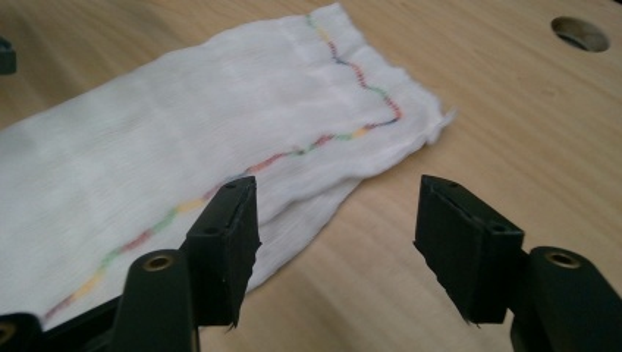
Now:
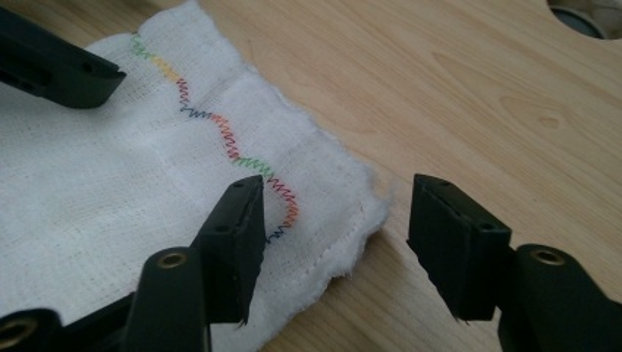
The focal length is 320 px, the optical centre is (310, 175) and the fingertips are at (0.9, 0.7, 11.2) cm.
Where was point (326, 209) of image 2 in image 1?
[416, 114]
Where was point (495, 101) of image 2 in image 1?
[513, 79]
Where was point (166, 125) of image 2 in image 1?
[325, 64]
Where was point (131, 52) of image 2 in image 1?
[305, 23]
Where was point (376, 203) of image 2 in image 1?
[443, 117]
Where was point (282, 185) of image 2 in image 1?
[392, 102]
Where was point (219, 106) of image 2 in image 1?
[353, 59]
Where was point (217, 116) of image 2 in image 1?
[353, 64]
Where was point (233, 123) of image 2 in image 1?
[362, 69]
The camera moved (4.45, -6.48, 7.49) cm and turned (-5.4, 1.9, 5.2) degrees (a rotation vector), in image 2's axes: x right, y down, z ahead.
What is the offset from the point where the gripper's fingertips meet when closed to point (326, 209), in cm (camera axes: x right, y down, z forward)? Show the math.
Same point in image 1: (416, 114)
Lens distortion: small
With the camera's turn undone = (416, 114) rotated by (5.4, -1.9, -5.2) degrees = (399, 74)
Parallax in y = 74 - 209 = -135 px
Pixels from centre = 74 - 175 = -101 px
Depth = (focal length × move down - pixels from centre × move ahead) / parallax = (320 × (-6.48) - (-101) × 7.49) / (-135) = (-2073.6 - (-756.49)) / (-135) = -1317.11 / (-135) = 9.8 cm
Right of the camera = (x - centre x) × depth / focal length = (326 - 310) × 9.8 / 320 = 0.5 cm
Down from the camera = (y - centre y) × depth / focal length = (209 - 175) × 9.8 / 320 = 1.0 cm
Offset = (right, down, depth) - fingertips = (0.5, 1.0, 9.8) - (0.9, 0.7, 11.2) = (-0.4, 0.3, -1.4) cm
Would the fingertips close on that exact spot? yes
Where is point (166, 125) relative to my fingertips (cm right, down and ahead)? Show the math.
Same point in image 1: (325, 64)
Lens distortion: small
With the camera's turn undone = (325, 64) rotated by (5.4, -1.9, -5.2) degrees = (303, 29)
Parallax in x = 303 - 166 = 137 px
Pixels from centre = 303 - 310 = -7 px
Depth = (focal length × move right - pixels from centre × move ahead) / parallax = (320 × 4.45 - (-7) × 7.49) / 137 = (1424 - (-52.43)) / 137 = 1476.43 / 137 = 10.8 cm
Right of the camera = (x - centre x) × depth / focal length = (166 - 310) × 10.8 / 320 = -4.9 cm
Down from the camera = (y - centre y) × depth / focal length = (125 - 175) × 10.8 / 320 = -1.7 cm
Offset = (right, down, depth) - fingertips = (-4.9, -1.7, 10.8) - (0.9, 0.7, 11.2) = (-5.8, -2.4, -0.4) cm
Would the fingertips close on that exact spot? no
